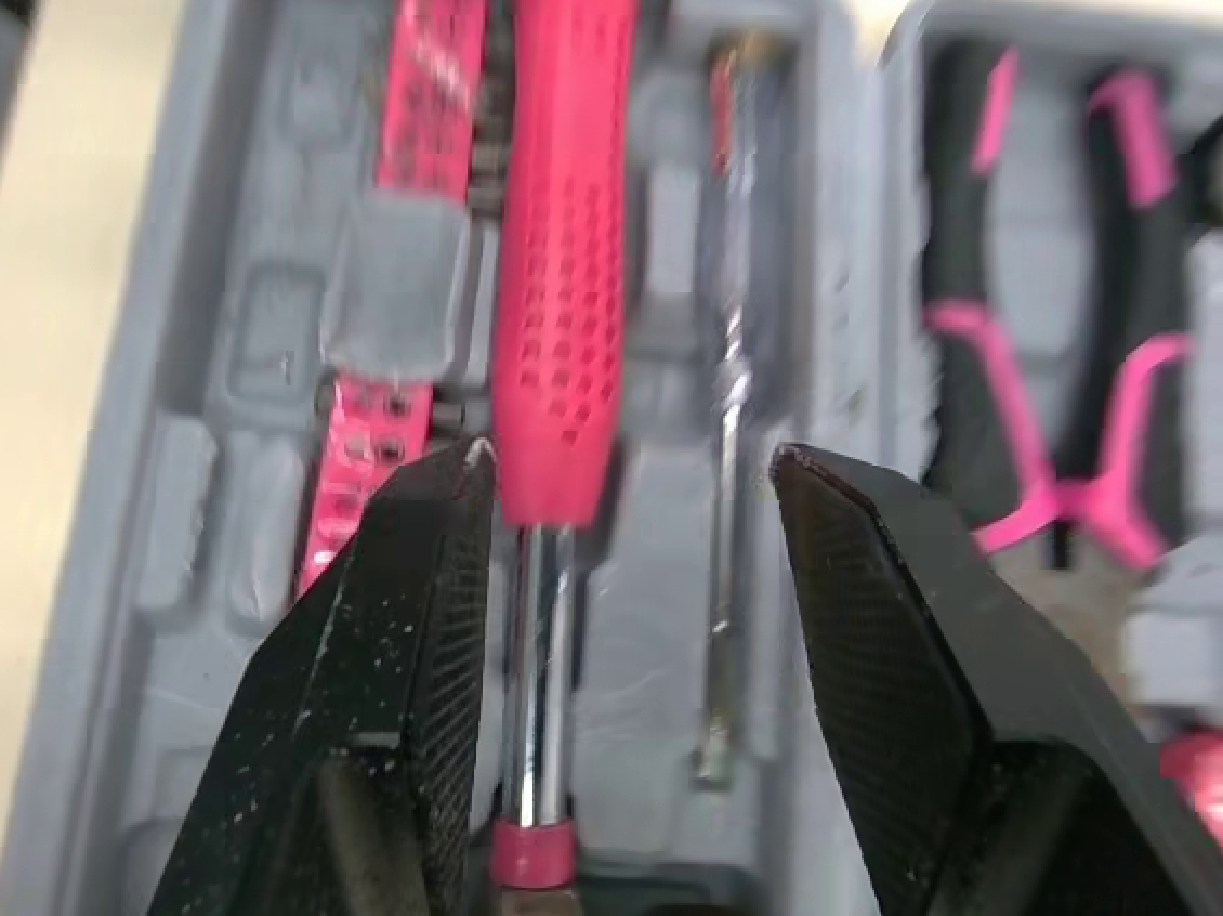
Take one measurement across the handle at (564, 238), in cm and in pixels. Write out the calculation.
Real span ≈ 2.1 cm
Endpoints: (503, 235), (624, 242)
Span in the image = √((624 − 503)² + (242 − 235)²) = 121 px
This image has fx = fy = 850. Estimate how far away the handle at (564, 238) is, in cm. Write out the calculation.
Depth = focal length × real span ÷ span in the image = 850 × 2.1 ÷ 121 = 14.8 cm
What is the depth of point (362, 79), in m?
0.161
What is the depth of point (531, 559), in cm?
13.9
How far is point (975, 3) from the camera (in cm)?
16.0
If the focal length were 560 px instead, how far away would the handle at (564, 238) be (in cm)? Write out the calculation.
Depth = focal length × real span ÷ span in the image = 560 × 2.1 ÷ 121 = 9.7 cm
